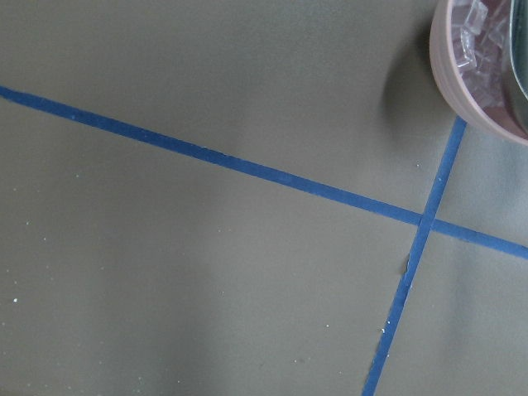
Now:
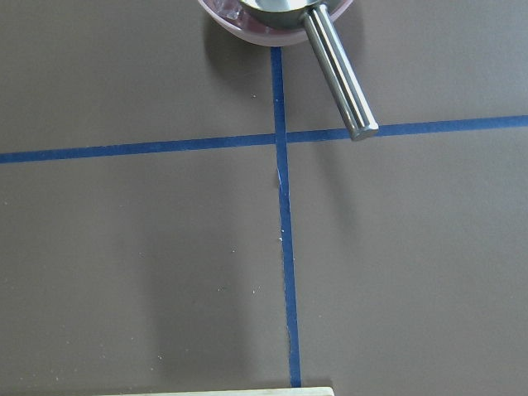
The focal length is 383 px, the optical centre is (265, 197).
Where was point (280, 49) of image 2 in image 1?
[465, 124]
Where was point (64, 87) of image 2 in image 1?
[200, 63]
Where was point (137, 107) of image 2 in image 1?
[281, 124]
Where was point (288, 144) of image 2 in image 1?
[431, 232]
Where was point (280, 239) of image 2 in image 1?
[383, 330]
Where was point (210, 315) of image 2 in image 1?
[275, 384]
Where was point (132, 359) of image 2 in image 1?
out of view
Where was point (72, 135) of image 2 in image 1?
[190, 125]
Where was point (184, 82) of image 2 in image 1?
[346, 117]
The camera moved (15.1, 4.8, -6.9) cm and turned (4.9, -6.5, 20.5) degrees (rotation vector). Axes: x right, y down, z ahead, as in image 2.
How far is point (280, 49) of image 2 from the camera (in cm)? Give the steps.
In image 1: (465, 124)
Lens distortion: small
Without the rotation = (465, 124) rotated by (-4.9, 6.5, -20.5) degrees = (483, 78)
Parallax in x = 483 - 280 = 203 px
Pixels from centre = 483 - 265 = 218 px
Depth = (focal length · move right - pixels from centre · move ahead) / parallax = (383 · 15.1 - 218 · (-6.9)) / 203 = (5783.3 - (-1504.2)) / 203 = 7287.5 / 203 = 35.9 cm
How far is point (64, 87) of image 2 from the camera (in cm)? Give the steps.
In image 1: (200, 63)
Lens distortion: small
Without the rotation = (200, 63) rotated by (-4.9, 6.5, -20.5) degrees = (209, 122)
Parallax in x = 209 - 64 = 145 px
Pixels from centre = 209 - 265 = -56 px
Depth = (focal length · move right - pixels from centre · move ahead) / parallax = (383 · 15.1 - (-56) · (-6.9)) / 145 = (5783.3 - 386.4) / 145 = 5396.9 / 145 = 37.2 cm
